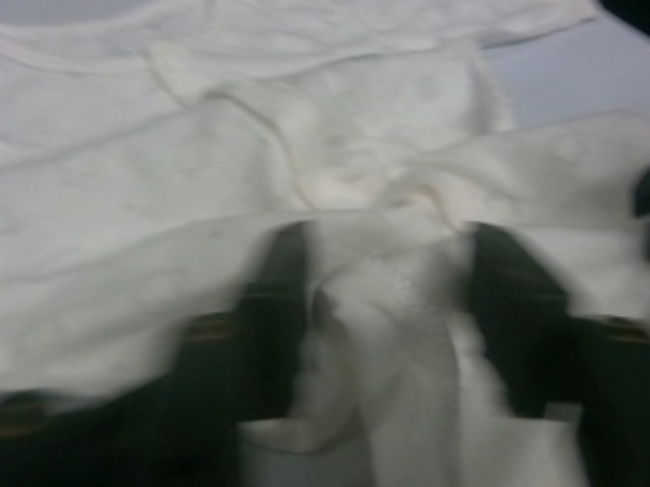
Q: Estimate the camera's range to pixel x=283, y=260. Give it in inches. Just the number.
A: 3.5
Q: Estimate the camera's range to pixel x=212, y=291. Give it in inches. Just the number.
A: 4.9
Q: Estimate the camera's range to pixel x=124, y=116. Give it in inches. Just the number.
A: 7.3
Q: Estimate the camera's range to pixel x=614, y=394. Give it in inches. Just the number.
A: 2.1
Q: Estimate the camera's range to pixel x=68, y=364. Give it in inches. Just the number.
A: 5.2
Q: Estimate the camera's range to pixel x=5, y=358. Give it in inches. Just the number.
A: 5.1
